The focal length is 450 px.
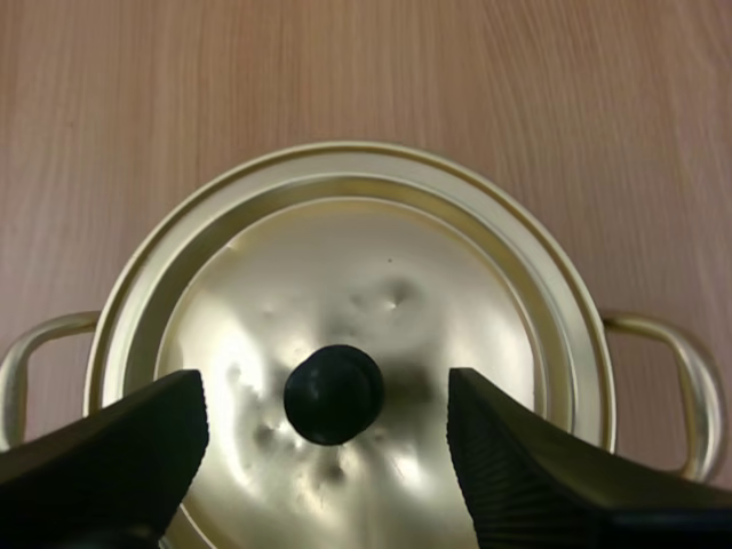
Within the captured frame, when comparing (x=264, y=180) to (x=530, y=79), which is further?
(x=530, y=79)

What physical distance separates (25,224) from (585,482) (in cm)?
29.8

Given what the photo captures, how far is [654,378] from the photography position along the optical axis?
0.206m

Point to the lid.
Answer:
(378, 276)

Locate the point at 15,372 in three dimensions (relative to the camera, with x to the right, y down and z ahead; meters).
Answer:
(-0.117, 0.032, 0.144)

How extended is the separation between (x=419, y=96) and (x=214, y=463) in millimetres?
198

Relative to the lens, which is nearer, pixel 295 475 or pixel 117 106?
pixel 295 475

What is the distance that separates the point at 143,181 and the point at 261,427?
6.59 inches

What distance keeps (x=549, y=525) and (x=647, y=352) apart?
179 mm

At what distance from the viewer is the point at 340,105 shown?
0.241m

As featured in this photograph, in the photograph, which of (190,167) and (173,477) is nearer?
(173,477)

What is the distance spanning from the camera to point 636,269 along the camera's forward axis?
214mm

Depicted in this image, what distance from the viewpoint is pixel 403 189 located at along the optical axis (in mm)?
158

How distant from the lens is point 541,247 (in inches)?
5.84

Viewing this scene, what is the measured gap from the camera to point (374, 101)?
0.787ft

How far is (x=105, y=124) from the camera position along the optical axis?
0.829ft

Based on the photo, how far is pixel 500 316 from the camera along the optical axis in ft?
0.495

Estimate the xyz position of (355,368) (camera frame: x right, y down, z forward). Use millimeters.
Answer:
(-6, 28, 132)
